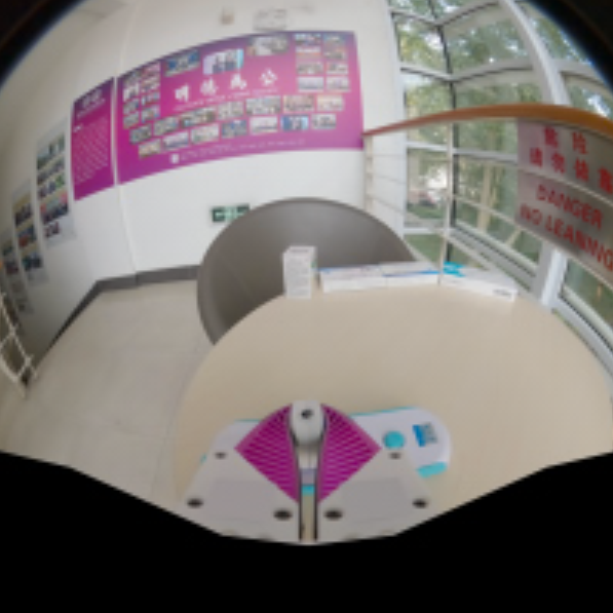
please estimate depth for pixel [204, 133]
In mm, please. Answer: The camera is 1735 millimetres from pixel [204, 133].
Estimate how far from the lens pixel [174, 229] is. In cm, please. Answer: It's roughly 214.9 centimetres from the lens.
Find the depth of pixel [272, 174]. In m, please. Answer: Estimated at 1.981 metres.
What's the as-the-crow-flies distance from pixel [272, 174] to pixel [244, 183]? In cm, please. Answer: They're about 24.0 centimetres apart.
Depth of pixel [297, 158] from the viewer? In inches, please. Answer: The camera is 75.8 inches from pixel [297, 158].
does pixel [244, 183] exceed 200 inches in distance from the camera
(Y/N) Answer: N.
